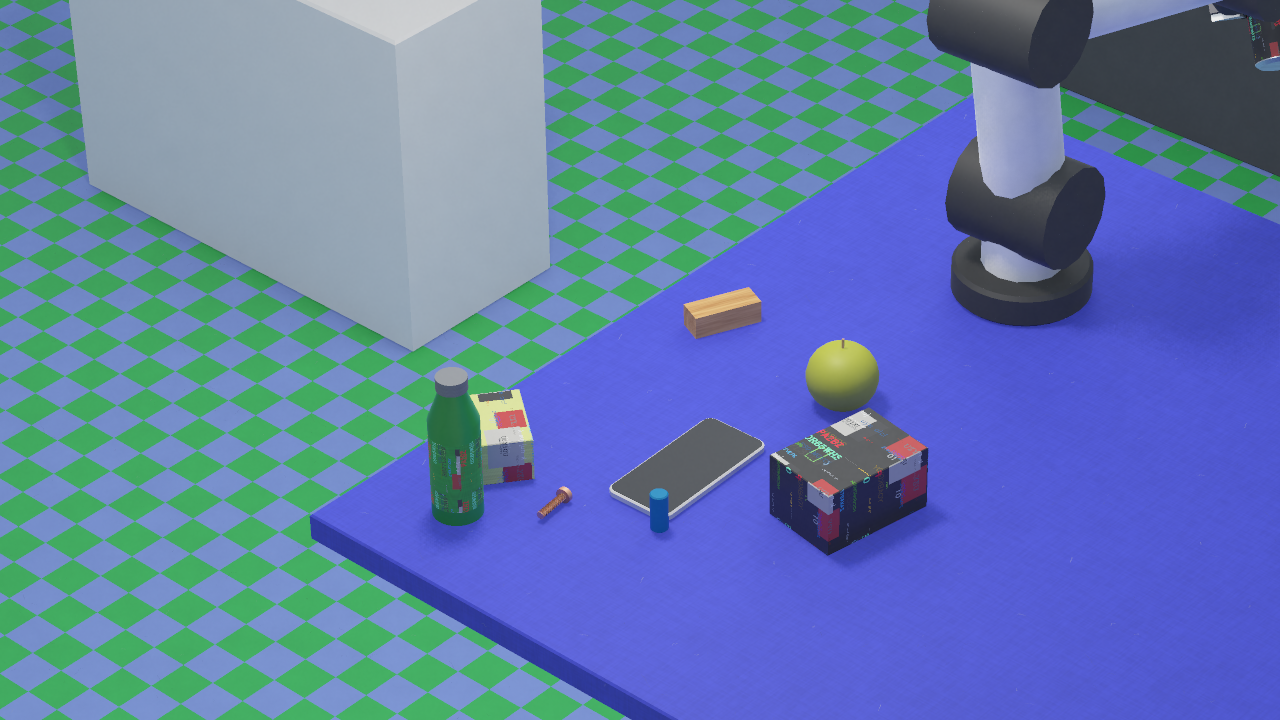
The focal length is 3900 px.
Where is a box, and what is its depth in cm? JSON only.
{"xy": [504, 437], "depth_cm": 362.0}
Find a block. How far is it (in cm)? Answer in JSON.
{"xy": [722, 313], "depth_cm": 382.6}
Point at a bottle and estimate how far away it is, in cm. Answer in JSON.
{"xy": [455, 451], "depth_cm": 353.7}
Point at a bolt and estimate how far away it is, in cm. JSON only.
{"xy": [559, 499], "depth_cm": 359.9}
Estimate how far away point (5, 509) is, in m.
4.98
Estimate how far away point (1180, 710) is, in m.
3.35
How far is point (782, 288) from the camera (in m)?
3.90
